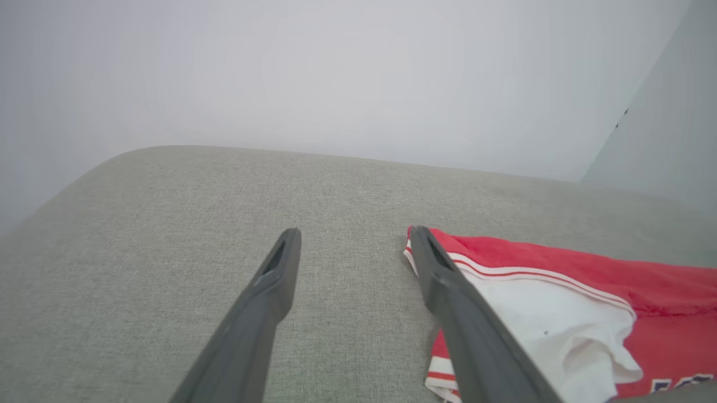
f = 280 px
distance camera the point at x=157, y=73
(in centimeters) Answer: 50.5 cm
Can you tell how far the point at x=76, y=150 is from the camera? (in centimeters) Answer: 56.4 cm
Give the depth of the point at x=579, y=352 relative to the camera. (in centimeters) Answer: 15.6 cm
Depth of the point at x=166, y=206 from the viewer? (in centimeters) Answer: 29.4 cm
distance the point at x=157, y=73 and the point at x=166, y=206
(in centimeters) Answer: 36.0 cm
i need the depth for the point at x=283, y=247
(in centimeters) Answer: 9.3 cm
Compare the point at x=242, y=234 with the point at x=322, y=140: which one is closer to the camera? Answer: The point at x=242, y=234
